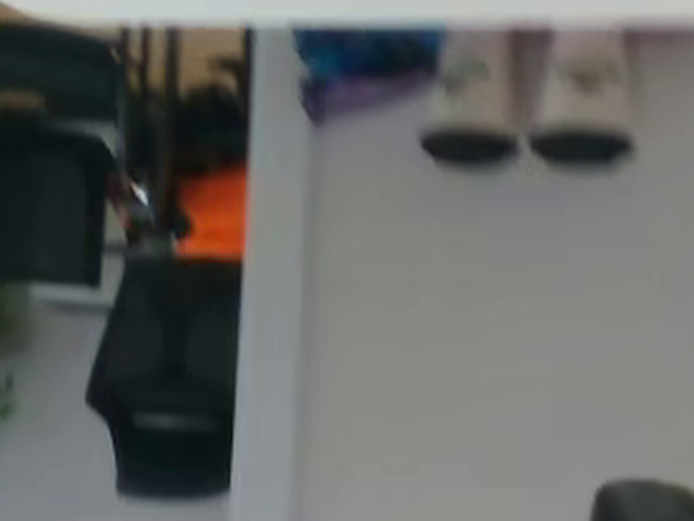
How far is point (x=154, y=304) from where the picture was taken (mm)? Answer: Around 2585 mm.
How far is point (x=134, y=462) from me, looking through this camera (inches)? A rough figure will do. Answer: Maybe 105 in.
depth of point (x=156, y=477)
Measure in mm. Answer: Roughly 2657 mm.
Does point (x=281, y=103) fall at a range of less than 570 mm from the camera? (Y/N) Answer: N.
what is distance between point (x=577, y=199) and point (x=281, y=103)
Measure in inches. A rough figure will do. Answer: That's roughly 11 in.
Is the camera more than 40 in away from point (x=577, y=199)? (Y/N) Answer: Y.
